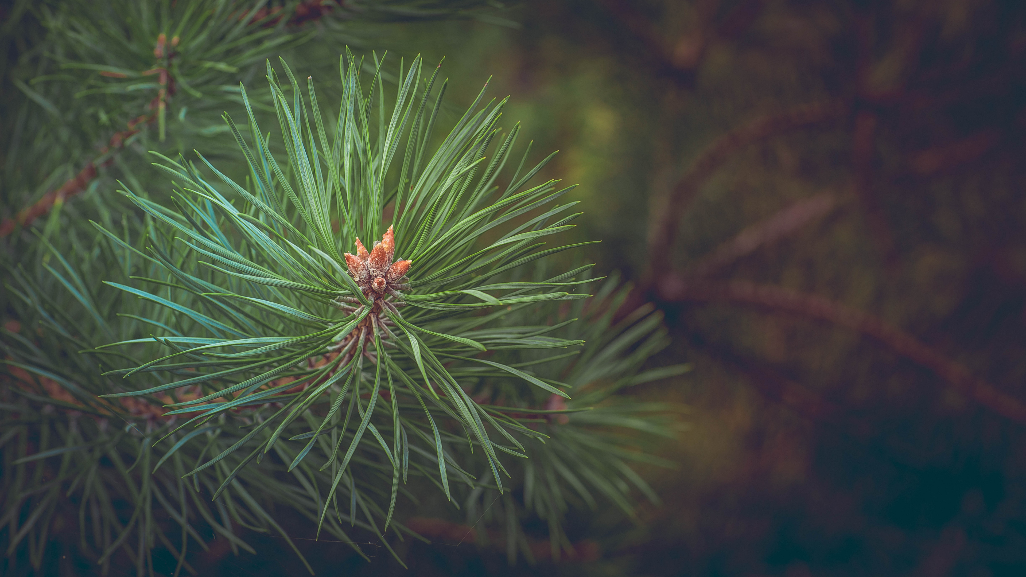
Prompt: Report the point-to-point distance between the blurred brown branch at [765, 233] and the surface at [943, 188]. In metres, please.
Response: ~0.062 m

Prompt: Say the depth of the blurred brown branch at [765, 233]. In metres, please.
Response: ~0.218 m

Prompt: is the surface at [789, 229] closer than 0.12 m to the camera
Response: no

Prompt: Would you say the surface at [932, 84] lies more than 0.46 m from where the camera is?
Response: no

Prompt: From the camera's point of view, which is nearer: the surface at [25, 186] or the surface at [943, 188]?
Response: the surface at [25, 186]

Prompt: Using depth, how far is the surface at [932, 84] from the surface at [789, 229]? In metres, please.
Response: ~0.061 m

